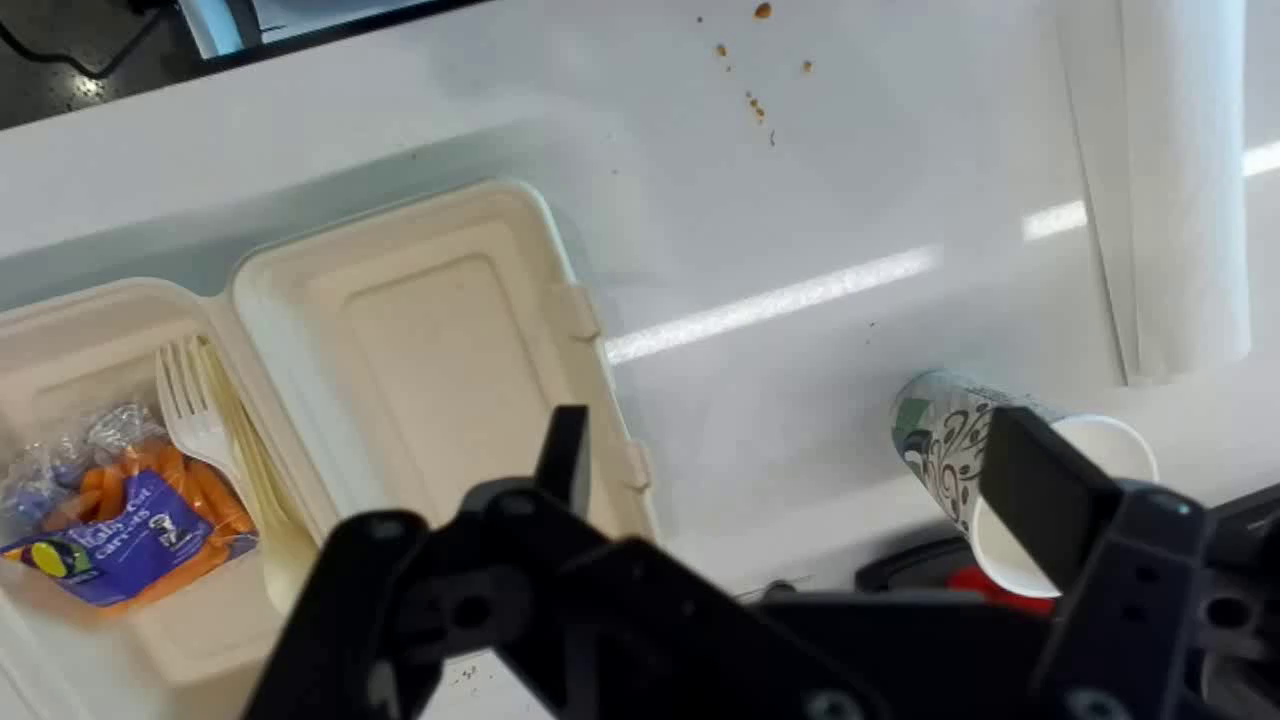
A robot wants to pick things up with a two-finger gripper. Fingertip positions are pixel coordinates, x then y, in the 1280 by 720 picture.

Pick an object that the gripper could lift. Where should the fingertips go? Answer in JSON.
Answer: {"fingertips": [[196, 338], [349, 372]]}

